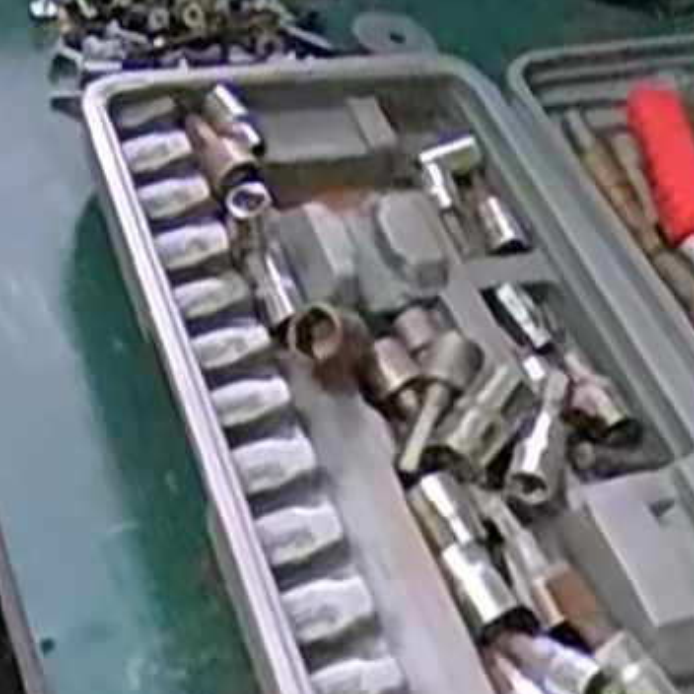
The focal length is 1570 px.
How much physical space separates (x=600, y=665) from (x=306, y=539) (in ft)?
0.221

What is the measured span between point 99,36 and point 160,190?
8.7 centimetres

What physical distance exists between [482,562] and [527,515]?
1.7cm

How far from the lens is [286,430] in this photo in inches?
14.96

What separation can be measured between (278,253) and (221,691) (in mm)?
118

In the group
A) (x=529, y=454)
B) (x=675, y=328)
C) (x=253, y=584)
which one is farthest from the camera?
(x=675, y=328)

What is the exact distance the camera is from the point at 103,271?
433 mm

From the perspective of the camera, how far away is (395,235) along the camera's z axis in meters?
0.429

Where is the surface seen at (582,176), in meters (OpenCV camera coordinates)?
(0.068, -0.050, 0.466)

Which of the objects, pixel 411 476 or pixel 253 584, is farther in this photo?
pixel 411 476

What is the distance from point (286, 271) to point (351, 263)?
0.75 inches

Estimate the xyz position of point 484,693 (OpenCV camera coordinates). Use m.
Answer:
(0.029, 0.074, 0.356)

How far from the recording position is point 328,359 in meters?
0.397

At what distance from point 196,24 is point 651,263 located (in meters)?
0.165

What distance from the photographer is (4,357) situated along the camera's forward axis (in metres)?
0.402

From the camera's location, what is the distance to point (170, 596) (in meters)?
0.369

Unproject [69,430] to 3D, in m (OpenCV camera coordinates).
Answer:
(-0.069, 0.021, 0.394)

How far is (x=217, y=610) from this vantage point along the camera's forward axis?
372 mm

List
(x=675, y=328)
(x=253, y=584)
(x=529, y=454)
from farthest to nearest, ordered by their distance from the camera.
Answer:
(x=675, y=328) > (x=529, y=454) > (x=253, y=584)

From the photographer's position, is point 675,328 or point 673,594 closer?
point 673,594

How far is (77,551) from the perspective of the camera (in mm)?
371

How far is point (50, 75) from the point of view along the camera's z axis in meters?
0.484
